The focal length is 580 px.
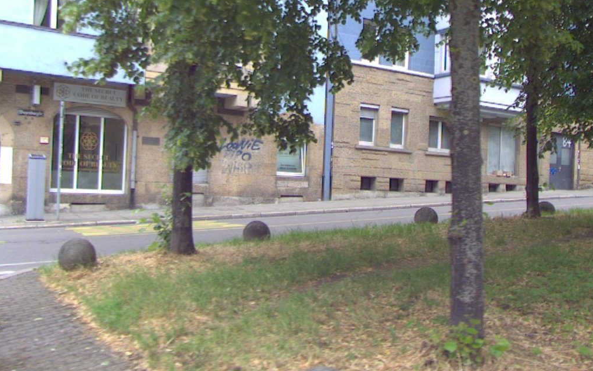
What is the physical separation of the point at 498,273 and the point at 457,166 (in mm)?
2861

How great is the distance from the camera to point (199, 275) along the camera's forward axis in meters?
6.59

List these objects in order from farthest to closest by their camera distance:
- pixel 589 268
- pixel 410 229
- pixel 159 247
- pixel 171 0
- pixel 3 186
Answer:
pixel 3 186
pixel 410 229
pixel 159 247
pixel 589 268
pixel 171 0

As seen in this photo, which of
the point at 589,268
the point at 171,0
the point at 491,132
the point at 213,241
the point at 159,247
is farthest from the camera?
the point at 491,132

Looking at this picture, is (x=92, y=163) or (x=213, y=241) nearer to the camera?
(x=213, y=241)

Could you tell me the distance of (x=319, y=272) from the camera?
659cm

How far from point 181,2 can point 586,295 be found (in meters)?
4.53

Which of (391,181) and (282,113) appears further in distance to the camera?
(391,181)

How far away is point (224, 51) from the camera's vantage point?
4894 millimetres

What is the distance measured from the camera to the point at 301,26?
5429mm

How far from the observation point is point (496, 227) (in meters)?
10.3

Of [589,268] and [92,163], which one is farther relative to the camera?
[92,163]

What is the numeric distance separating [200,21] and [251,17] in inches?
28.5

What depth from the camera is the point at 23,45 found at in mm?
15148

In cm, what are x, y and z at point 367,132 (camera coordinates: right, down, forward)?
(286, -204, 2341)

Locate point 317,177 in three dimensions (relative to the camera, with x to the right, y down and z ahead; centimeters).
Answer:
(78, -28, 2189)

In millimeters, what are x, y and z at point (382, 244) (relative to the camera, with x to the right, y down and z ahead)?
(1241, 810, 8434)

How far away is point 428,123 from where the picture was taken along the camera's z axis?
25566 mm

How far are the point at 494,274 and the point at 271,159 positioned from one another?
1525 centimetres

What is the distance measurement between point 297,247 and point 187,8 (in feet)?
17.2

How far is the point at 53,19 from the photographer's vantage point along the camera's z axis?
583 cm

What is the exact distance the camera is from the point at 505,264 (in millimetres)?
6909

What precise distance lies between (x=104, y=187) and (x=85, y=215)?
1875 millimetres
